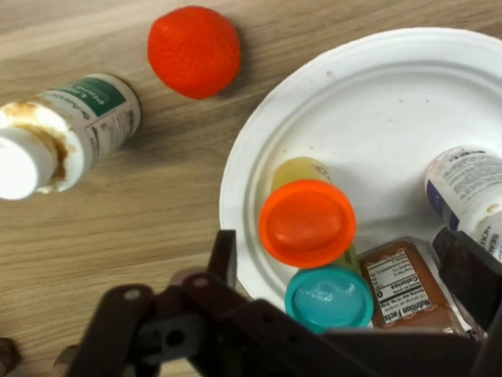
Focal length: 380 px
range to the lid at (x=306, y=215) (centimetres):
20
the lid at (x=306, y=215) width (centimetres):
5
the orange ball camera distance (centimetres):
17
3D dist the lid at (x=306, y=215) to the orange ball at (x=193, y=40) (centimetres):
10
